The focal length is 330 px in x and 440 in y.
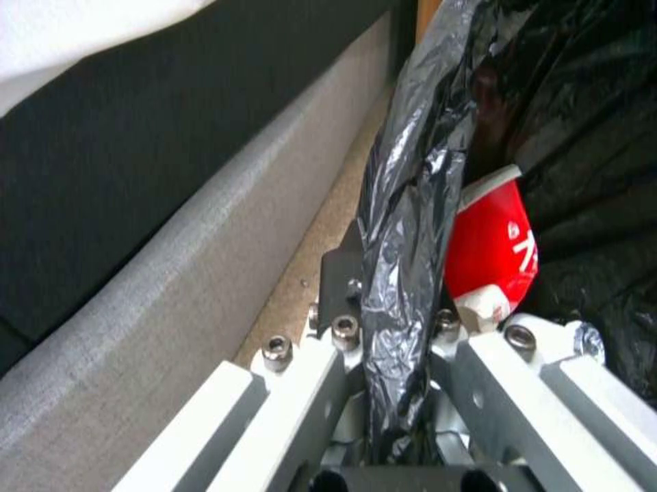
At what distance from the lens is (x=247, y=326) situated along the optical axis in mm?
446

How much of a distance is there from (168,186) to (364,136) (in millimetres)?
444

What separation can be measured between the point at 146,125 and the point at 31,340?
15.6 centimetres

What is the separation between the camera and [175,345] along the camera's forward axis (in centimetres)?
33.6

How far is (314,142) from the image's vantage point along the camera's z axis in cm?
48.5

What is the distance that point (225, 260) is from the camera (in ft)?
1.202

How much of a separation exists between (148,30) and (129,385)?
0.230m

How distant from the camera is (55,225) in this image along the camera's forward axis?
24.3 centimetres

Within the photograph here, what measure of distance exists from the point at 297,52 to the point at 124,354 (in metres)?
0.303

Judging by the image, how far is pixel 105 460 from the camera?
31.0cm

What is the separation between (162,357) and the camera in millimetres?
325

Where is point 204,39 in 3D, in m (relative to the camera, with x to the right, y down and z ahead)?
(-0.107, -0.139, 0.285)

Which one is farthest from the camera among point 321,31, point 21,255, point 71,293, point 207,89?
point 321,31

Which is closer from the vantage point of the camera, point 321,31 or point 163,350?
point 163,350

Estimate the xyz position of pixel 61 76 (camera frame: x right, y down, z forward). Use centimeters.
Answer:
(-17.5, -8.6, 21.3)

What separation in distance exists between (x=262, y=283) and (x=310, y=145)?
0.535ft

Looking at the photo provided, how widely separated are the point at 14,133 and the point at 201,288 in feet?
0.575

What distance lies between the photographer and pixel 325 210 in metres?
0.575

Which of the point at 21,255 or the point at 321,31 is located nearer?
the point at 21,255

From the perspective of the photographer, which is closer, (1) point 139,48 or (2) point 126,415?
(1) point 139,48

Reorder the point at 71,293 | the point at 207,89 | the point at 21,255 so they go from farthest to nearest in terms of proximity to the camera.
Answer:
1. the point at 207,89
2. the point at 71,293
3. the point at 21,255

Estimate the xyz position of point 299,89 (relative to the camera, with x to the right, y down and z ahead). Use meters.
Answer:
(-0.036, -0.154, 0.419)

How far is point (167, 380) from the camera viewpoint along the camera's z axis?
1.115 feet
